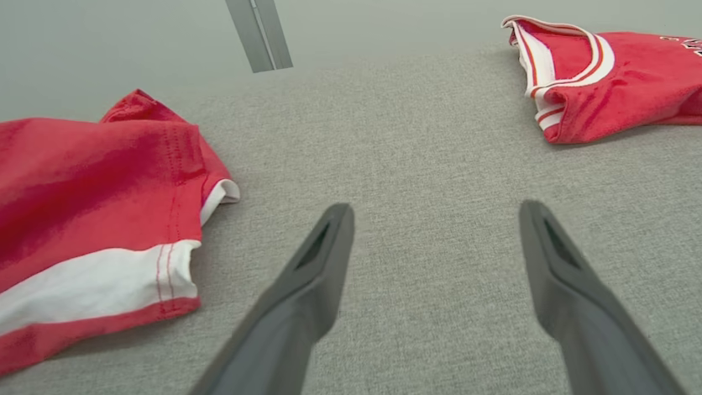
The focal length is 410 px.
Report the depth value at the garment @ (41, 217).
245 millimetres
What's the camera's distance to the point at (38, 227)?
244 millimetres
Estimate, in the real 3D scene, the distance from the point at (640, 208) to the garment @ (41, 217).
330 millimetres
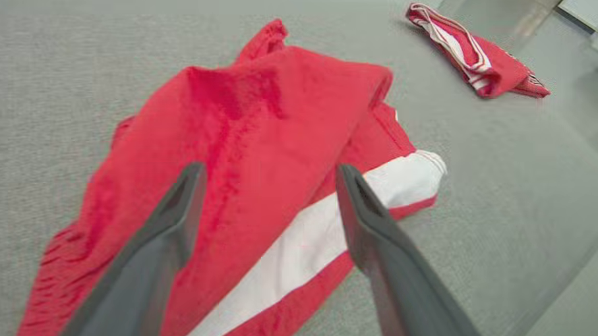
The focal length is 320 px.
Report the depth value at the point at (90, 90).
215 millimetres
What's the camera's distance to the garment @ (261, 127)?
198 millimetres
Estimate, in the real 3D scene, the distance from the point at (498, 65) to the garment @ (261, 127).
453 millimetres
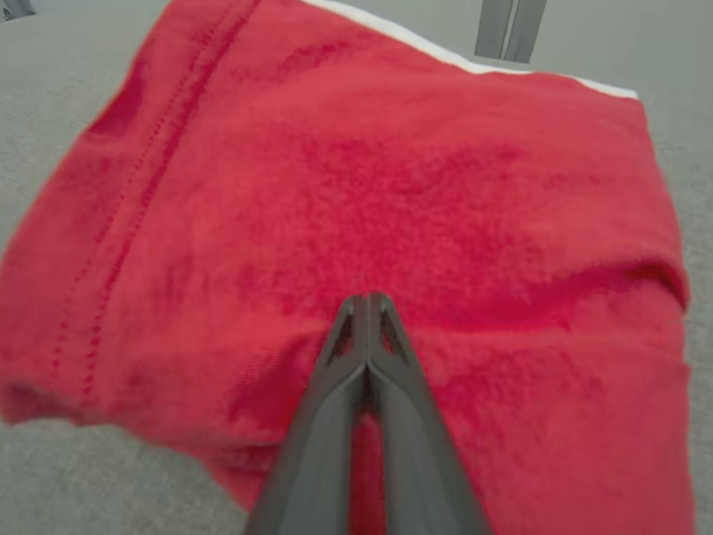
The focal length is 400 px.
Report the depth value at the red garment @ (400, 188).
108 millimetres
What's the camera's distance to the point at (2, 523)?
97 millimetres
Estimate, in the real 3D scene, the distance from the point at (219, 500) to the red garment @ (400, 188).
94 millimetres
